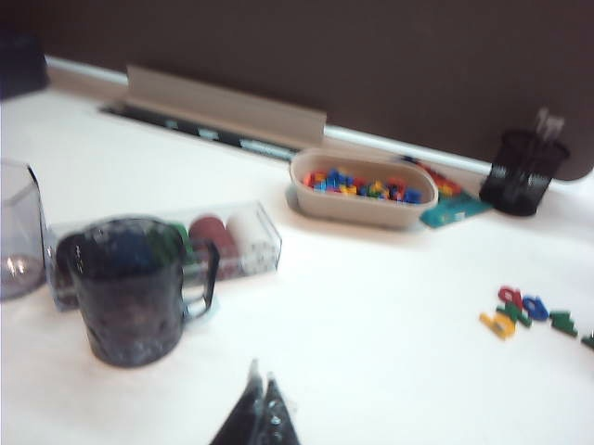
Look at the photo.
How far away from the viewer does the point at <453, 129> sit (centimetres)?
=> Looks like 68.3 cm.
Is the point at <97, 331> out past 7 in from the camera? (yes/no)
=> Yes
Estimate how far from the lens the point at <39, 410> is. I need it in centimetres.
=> Its depth is about 29.4 cm.
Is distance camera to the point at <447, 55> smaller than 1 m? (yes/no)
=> Yes
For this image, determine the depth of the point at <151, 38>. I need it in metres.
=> Looks like 0.748 m.
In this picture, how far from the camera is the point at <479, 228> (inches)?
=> It's 22.5 in away.
